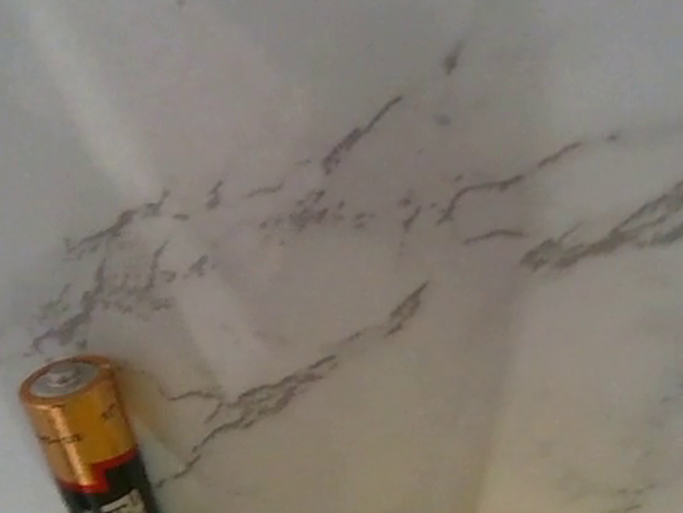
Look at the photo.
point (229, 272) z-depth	8 cm
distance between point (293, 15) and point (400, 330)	3 cm
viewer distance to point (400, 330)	7 cm
